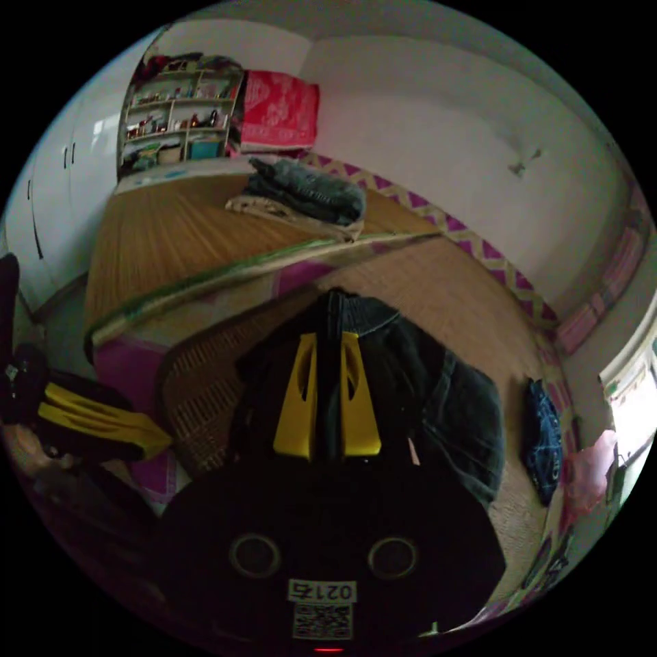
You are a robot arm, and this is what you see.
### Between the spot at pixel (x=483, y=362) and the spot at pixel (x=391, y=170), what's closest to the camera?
spot at pixel (x=483, y=362)

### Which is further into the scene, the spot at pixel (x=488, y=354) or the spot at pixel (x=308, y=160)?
spot at pixel (x=308, y=160)

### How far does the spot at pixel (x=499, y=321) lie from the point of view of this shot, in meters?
0.8

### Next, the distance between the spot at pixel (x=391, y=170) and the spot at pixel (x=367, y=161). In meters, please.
0.4

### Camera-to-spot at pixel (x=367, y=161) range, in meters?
1.9

